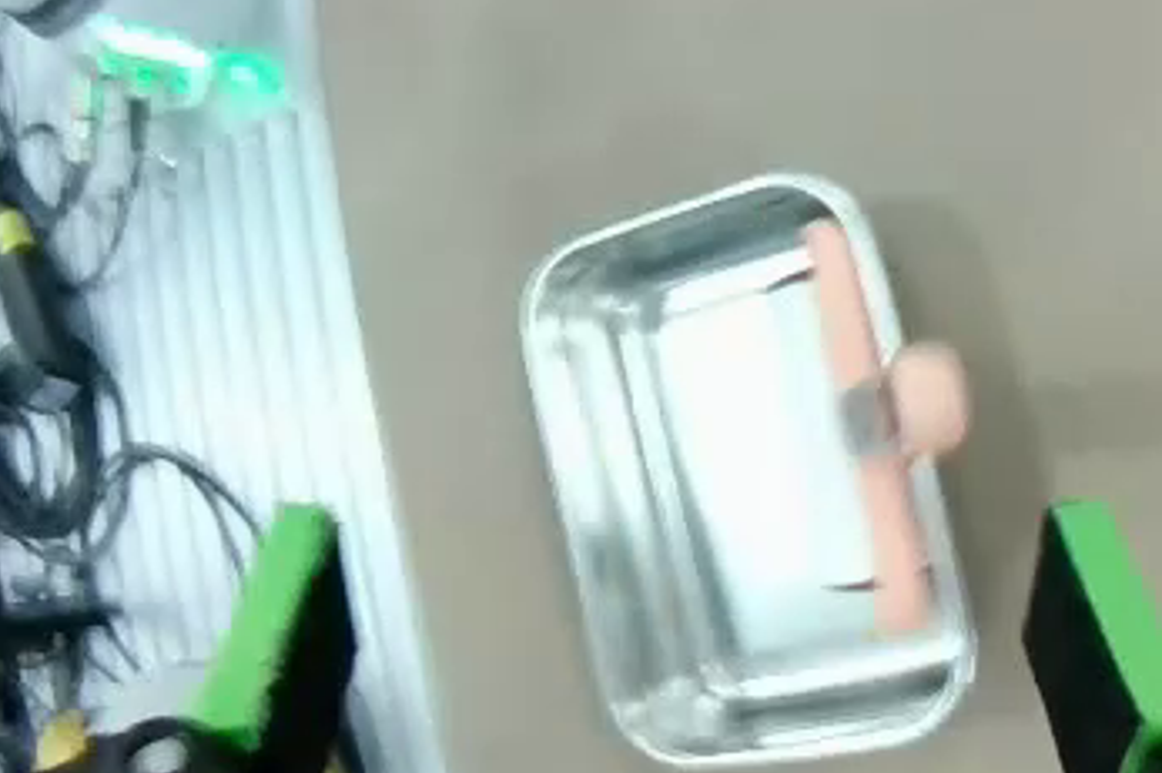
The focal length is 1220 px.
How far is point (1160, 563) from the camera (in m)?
0.378
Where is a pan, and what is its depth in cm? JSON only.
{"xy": [741, 463], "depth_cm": 44.2}
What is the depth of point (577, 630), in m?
0.463
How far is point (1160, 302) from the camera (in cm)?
38.9
